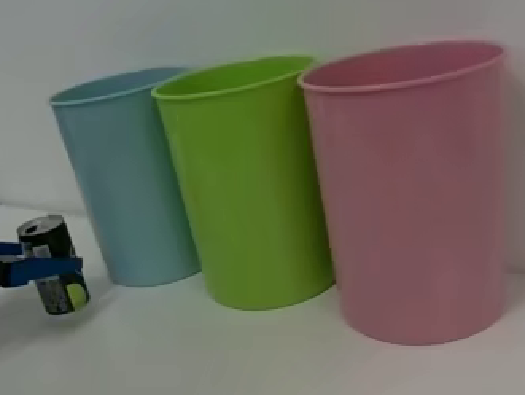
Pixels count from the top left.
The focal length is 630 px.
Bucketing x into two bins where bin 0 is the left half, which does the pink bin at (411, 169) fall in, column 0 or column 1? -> column 1
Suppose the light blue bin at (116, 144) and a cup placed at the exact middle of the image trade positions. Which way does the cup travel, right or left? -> left
